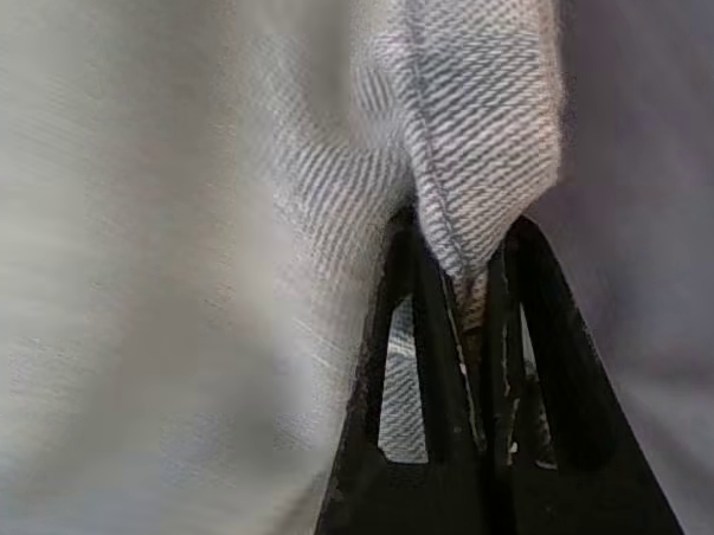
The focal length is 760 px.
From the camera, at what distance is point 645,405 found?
139 millimetres

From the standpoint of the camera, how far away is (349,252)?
0.116 m

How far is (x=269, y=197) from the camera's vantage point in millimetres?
123

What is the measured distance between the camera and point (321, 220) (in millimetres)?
115

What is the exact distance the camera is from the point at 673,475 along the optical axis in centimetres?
14.2
